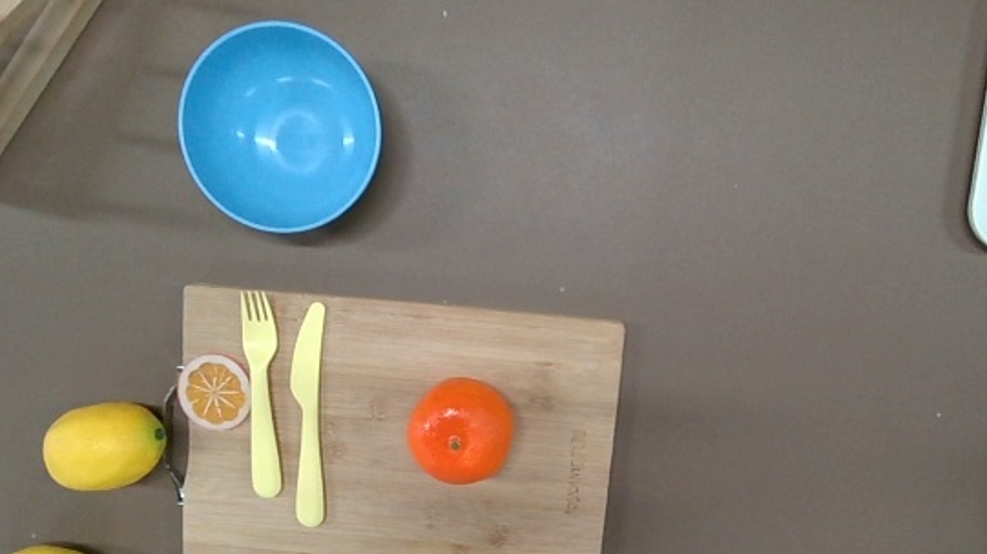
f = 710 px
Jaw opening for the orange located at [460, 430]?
About 7.2 cm.

